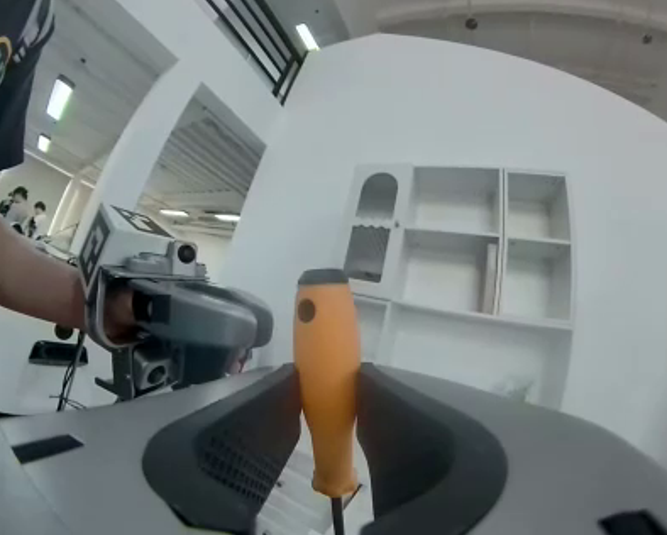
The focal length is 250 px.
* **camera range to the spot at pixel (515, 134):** 1.17 m
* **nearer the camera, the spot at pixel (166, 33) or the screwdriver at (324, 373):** the screwdriver at (324, 373)
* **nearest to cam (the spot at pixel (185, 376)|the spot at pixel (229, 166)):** the spot at pixel (185, 376)
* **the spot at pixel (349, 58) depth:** 1.92 m
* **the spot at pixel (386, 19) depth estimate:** 3.33 m
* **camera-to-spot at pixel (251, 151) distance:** 2.21 m
